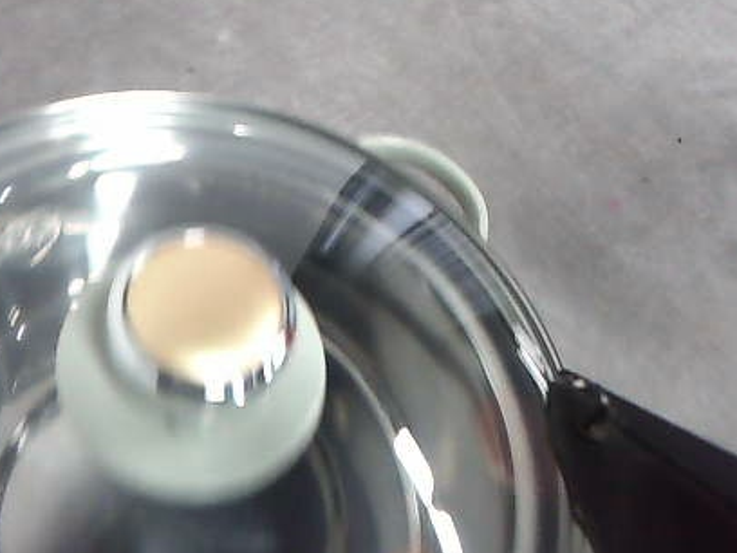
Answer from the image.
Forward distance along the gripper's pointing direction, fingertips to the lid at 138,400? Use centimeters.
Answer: 6.1 cm
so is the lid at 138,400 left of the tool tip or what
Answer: yes
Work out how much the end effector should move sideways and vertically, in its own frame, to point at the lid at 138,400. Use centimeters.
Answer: left by 3.4 cm and down by 3.8 cm
